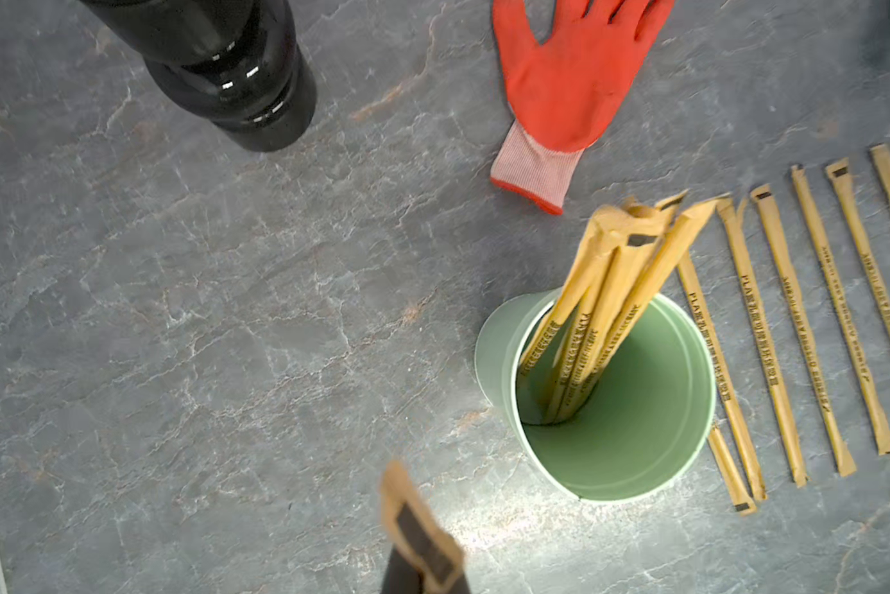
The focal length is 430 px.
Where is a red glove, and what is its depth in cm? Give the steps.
Location: (571, 76)
Edges: (493, 18), (627, 91)
Size in the image = √((627 - 493)² + (91 - 18)²) = 153 px
Actual size ≈ 12.6 cm
Depth = focal length · actual size / size in the image = 430 · 12.6 / 153 = 35.4 cm
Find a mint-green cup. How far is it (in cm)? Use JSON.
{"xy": [665, 368], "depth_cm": 25.8}
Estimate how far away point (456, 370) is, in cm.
37.7
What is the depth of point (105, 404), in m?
0.389
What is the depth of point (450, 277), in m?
0.377
